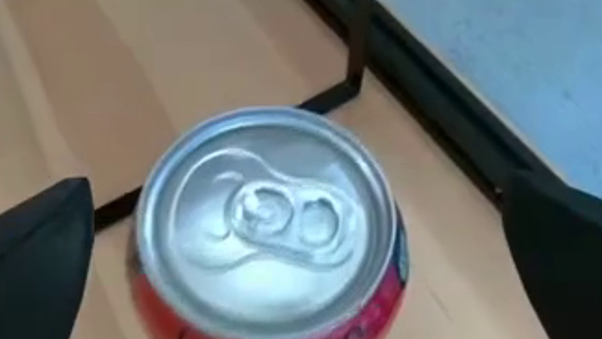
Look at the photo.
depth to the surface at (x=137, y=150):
27.9cm
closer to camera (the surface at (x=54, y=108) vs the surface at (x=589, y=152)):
The surface at (x=54, y=108)
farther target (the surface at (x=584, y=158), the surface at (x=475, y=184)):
The surface at (x=584, y=158)
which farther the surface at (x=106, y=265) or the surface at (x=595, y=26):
The surface at (x=595, y=26)
